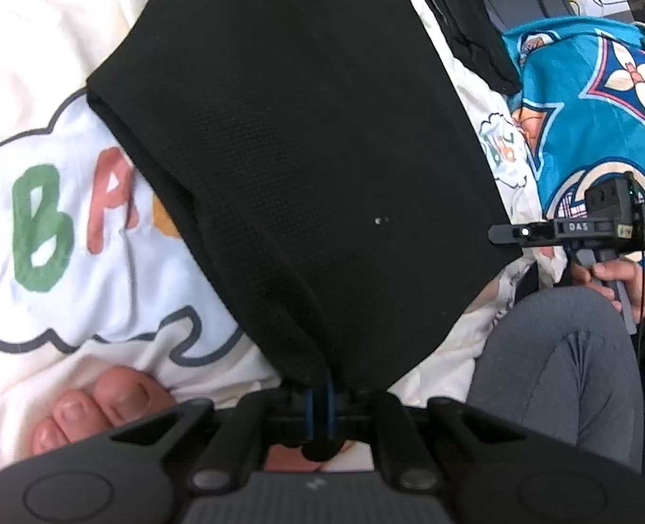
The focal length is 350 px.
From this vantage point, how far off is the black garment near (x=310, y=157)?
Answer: Approx. 6.9 inches.
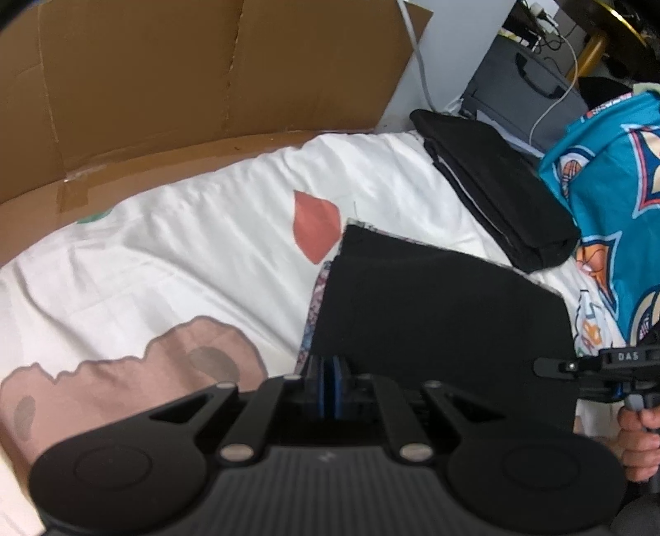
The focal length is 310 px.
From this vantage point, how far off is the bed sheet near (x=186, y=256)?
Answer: Approx. 8.7 inches.
